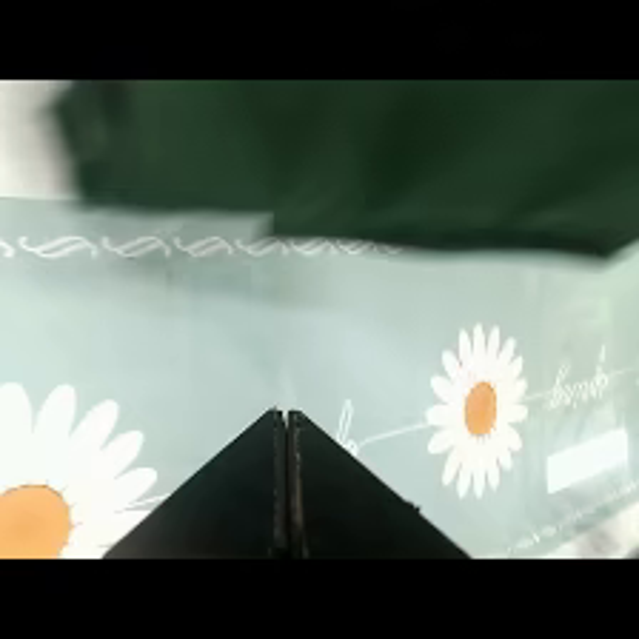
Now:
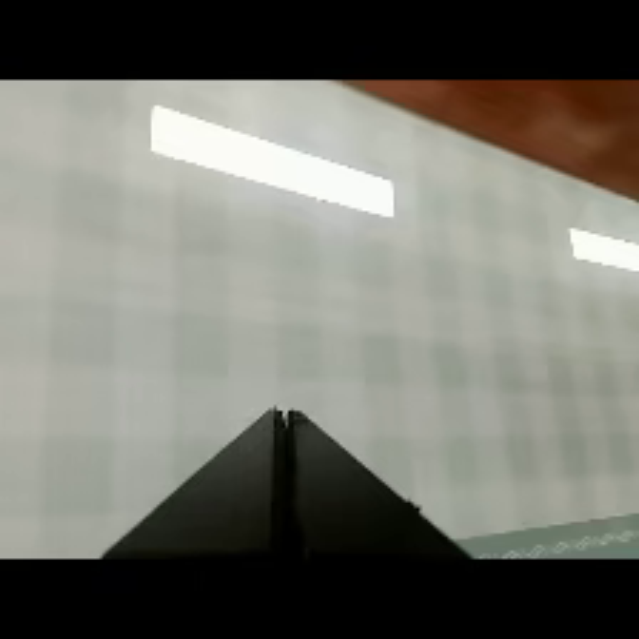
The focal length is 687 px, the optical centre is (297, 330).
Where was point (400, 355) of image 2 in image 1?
out of view
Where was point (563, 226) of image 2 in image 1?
out of view
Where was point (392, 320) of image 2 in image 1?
out of view
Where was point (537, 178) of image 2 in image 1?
out of view
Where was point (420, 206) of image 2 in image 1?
out of view
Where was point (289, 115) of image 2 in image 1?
out of view
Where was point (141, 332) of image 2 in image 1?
out of view
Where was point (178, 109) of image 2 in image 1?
out of view
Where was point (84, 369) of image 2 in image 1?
out of view
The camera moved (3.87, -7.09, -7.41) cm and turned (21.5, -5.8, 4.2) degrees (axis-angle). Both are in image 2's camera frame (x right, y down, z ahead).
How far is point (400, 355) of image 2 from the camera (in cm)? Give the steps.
In image 1: out of view, so can't triangulate
Depth ≈ 53.6 cm
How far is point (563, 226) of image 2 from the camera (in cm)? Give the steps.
In image 1: out of view, so can't triangulate
Depth ≈ 72.6 cm
